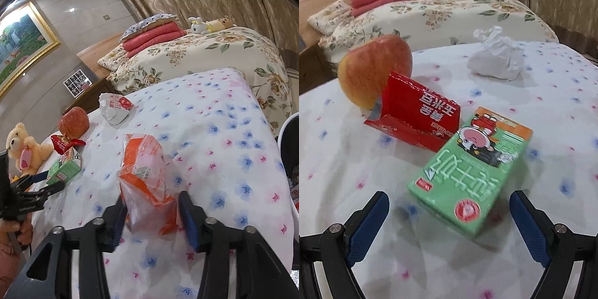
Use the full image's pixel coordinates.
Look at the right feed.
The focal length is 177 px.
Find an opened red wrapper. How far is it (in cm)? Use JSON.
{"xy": [416, 118], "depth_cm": 12.4}
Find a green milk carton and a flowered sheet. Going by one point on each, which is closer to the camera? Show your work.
Green milk carton: pixel (470, 168), depth: about 10.5 cm
Flowered sheet: pixel (556, 118), depth: about 16.4 cm
Depths: 10.5 < 16.4
Closer to the camera: green milk carton
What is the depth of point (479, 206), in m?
0.09
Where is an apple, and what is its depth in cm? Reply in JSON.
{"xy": [375, 70], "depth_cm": 14.8}
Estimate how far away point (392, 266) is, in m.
0.09
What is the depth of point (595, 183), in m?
0.11
